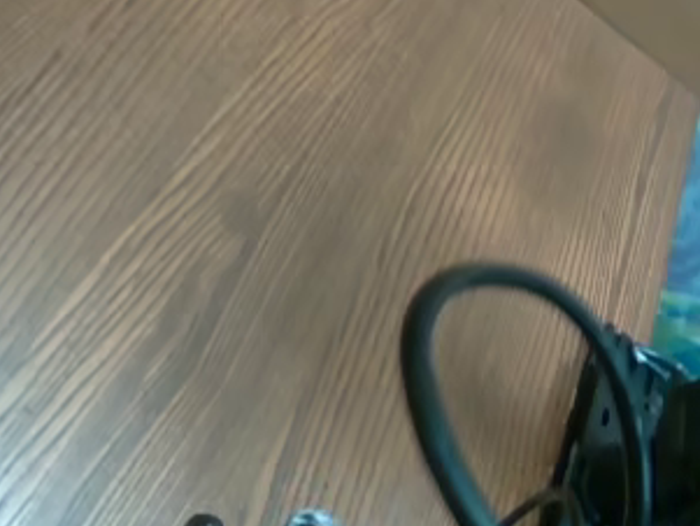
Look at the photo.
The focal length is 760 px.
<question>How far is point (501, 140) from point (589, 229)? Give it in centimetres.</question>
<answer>approx. 11.8 centimetres</answer>
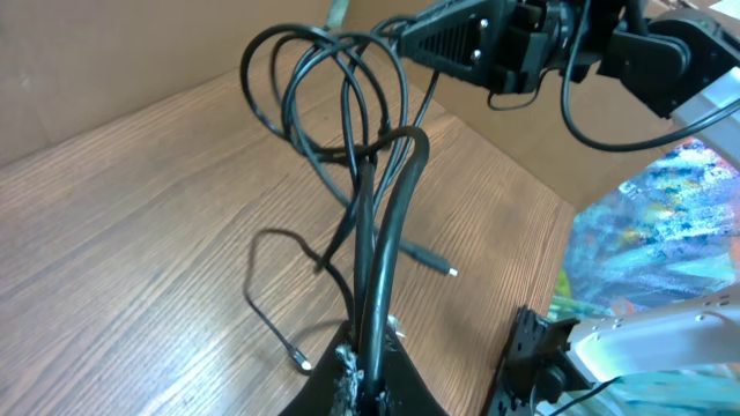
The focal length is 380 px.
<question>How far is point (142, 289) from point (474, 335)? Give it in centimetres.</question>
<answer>approx. 51.1 centimetres</answer>
